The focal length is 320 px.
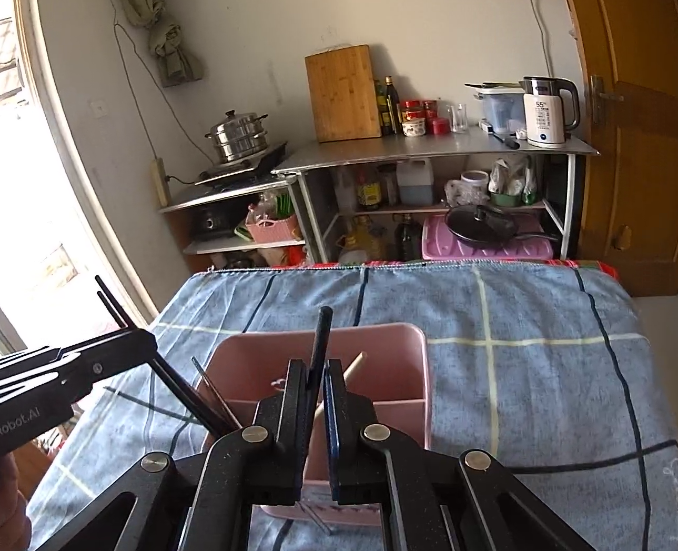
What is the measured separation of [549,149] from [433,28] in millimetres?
742

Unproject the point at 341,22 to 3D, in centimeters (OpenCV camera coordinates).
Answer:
(4.0, -114.3, 113.4)

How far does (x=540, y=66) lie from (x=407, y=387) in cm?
153.0

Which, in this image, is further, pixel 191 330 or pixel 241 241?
pixel 241 241

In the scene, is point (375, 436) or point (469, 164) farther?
point (469, 164)

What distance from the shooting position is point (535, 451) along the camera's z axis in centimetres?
21.8

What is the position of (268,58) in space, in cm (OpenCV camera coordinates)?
(-31.9, -106.9, 130.0)

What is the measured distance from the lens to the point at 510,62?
3.391 ft

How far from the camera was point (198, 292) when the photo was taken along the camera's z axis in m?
0.570

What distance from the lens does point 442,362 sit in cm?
33.4

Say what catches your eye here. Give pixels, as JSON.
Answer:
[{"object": "pale wooden chopstick", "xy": [352, 368]}, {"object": "black chopstick", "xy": [321, 341]}]

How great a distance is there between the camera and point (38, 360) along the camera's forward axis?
0.387 feet

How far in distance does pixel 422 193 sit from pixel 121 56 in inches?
62.01

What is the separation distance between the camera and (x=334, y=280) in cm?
50.5

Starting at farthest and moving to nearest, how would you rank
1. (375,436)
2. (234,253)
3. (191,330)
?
(234,253)
(191,330)
(375,436)

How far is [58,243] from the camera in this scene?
2812 mm

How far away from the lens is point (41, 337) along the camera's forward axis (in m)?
2.029

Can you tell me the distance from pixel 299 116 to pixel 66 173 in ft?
3.683
